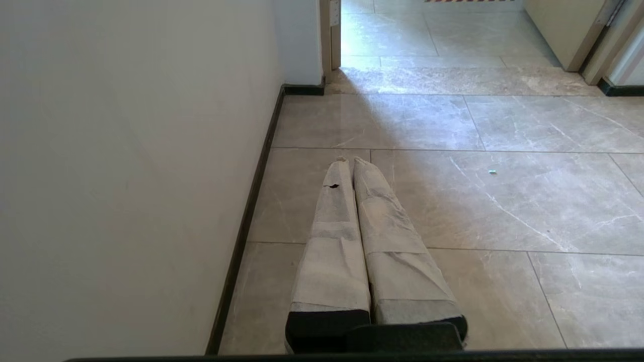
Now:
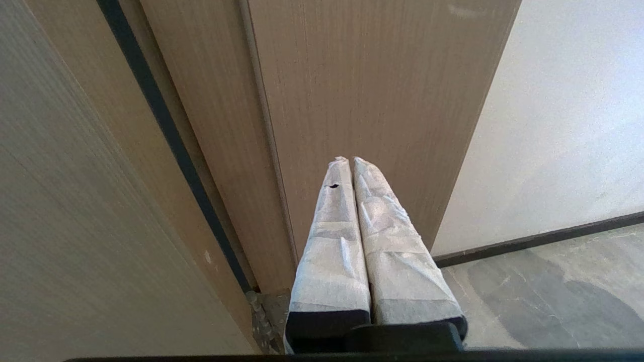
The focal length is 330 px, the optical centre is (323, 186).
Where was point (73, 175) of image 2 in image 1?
out of view
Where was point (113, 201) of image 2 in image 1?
out of view
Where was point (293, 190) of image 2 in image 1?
out of view
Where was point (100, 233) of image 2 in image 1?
out of view
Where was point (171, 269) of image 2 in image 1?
out of view
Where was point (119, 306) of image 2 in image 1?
out of view
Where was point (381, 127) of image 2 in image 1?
out of view
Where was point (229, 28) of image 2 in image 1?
out of view
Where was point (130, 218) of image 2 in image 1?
out of view
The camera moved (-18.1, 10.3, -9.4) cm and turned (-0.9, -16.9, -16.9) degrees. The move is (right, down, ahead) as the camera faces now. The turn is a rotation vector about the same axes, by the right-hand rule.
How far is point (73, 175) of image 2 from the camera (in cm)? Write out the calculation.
Same point in image 1: out of view, so can't triangulate
Depth by eye ≈ 20.5 cm
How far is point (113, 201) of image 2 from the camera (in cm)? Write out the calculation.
Same point in image 1: out of view, so can't triangulate
Depth by eye ≈ 22.8 cm
